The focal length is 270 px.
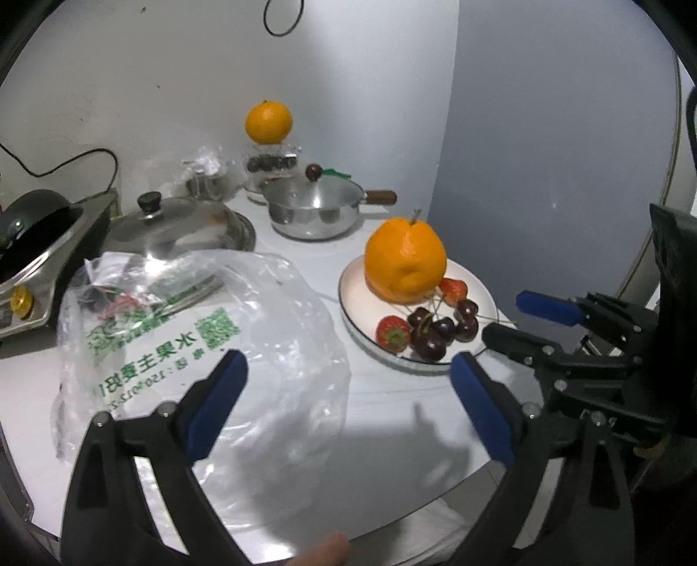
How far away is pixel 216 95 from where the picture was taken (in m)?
0.44

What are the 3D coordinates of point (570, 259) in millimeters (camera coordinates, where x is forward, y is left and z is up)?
(324, -366, 38)

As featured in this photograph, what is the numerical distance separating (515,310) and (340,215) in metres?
0.38

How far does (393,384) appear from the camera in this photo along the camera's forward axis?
0.764 feet

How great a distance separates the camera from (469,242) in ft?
1.76

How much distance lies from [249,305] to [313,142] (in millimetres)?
520

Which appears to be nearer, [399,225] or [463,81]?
[399,225]

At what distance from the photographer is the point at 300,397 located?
0.21m

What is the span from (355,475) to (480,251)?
1.611 ft

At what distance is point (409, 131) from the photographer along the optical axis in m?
0.69

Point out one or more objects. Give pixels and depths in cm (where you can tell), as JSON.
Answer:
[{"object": "white plate", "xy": [348, 304]}, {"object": "steel saucepan", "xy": [314, 209]}, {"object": "glass lid", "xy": [174, 222]}, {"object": "crumpled clear plastic bag", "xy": [209, 327]}, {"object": "black pan", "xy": [34, 243]}, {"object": "large orange", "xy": [404, 261], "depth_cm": 26.1}]

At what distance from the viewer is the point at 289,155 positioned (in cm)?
47.8

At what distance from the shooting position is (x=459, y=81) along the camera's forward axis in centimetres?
41.0

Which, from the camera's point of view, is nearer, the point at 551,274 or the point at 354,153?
the point at 551,274

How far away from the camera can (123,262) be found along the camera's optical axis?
8.78 inches

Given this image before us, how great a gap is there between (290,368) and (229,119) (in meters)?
0.57

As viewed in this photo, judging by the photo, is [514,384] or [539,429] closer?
[539,429]

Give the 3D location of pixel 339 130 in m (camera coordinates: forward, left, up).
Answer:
(0.619, 0.020, 0.396)
